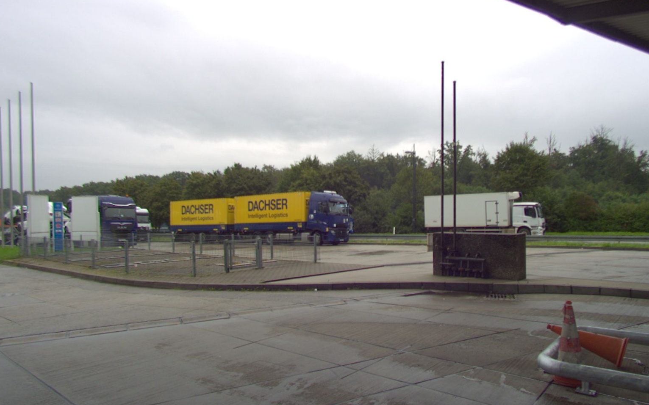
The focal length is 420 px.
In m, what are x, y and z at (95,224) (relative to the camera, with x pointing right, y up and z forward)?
(-12.37, -1.16, 23.61)

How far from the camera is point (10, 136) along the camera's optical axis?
1178 inches

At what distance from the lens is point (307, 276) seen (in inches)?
439

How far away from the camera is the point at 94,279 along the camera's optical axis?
1251cm

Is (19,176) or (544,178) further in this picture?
(544,178)

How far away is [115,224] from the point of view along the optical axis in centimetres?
3022

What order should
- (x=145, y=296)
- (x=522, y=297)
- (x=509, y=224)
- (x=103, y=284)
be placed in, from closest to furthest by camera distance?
(x=522, y=297) < (x=145, y=296) < (x=103, y=284) < (x=509, y=224)

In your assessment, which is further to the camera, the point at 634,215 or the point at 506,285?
the point at 634,215

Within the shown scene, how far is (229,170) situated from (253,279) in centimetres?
5725

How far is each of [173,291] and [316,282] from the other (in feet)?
11.4

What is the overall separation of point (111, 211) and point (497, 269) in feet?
92.0

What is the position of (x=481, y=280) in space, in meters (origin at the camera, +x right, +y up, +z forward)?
(3.57, -1.73, 9.35)

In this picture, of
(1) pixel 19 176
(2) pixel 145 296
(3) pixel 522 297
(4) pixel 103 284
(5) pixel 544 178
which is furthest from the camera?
(5) pixel 544 178

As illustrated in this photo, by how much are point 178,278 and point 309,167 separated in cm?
4565

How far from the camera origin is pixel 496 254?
9.55m

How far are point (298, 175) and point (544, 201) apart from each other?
30106 millimetres

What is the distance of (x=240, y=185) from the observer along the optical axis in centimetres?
5975

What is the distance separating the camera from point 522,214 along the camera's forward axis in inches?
1339

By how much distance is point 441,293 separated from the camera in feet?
29.8

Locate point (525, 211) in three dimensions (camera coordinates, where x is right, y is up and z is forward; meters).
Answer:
(16.59, -0.71, 34.00)

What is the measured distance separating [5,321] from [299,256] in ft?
26.7

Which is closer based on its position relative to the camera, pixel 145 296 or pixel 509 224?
pixel 145 296

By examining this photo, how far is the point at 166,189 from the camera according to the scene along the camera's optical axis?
70206 millimetres
